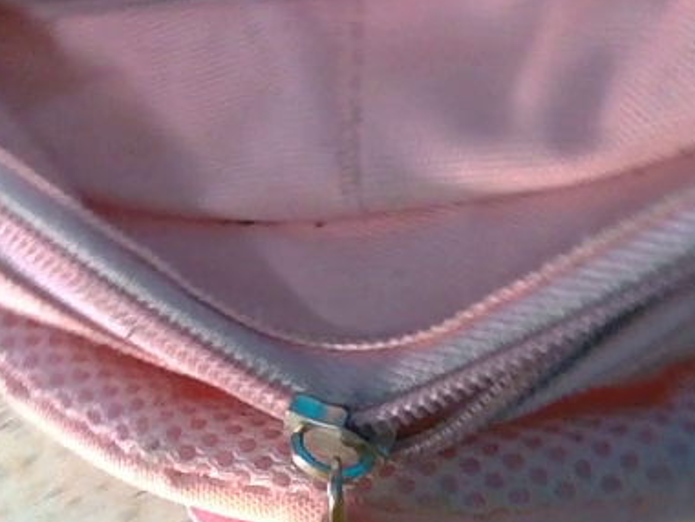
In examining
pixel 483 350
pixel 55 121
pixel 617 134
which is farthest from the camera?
pixel 55 121

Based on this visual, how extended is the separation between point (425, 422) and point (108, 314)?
0.056 meters

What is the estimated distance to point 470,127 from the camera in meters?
0.145

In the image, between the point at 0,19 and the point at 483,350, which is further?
the point at 0,19

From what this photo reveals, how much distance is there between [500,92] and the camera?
0.145m

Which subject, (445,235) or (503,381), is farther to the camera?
(445,235)

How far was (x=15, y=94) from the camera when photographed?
0.552 ft

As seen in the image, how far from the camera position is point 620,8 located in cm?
14.1

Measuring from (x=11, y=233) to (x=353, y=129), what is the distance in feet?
0.227

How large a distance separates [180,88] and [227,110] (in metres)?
0.013

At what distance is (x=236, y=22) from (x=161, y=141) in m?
0.031

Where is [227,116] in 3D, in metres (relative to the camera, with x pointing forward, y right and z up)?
(0.158, -0.026, 0.031)

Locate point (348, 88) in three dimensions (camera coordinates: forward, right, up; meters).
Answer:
(0.153, 0.000, 0.036)

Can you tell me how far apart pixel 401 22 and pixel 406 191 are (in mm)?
36

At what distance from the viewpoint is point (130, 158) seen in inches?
6.37

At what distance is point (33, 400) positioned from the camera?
0.405ft

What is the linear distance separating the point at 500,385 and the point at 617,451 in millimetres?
22

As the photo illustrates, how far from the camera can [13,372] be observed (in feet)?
0.410

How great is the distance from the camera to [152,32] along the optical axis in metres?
0.164

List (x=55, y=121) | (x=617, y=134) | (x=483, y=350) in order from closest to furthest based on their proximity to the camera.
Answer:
(x=483, y=350)
(x=617, y=134)
(x=55, y=121)

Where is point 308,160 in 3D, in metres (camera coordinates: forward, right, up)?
(0.152, -0.008, 0.021)

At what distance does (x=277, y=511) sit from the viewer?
0.372 ft

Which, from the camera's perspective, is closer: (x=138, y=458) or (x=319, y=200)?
(x=138, y=458)
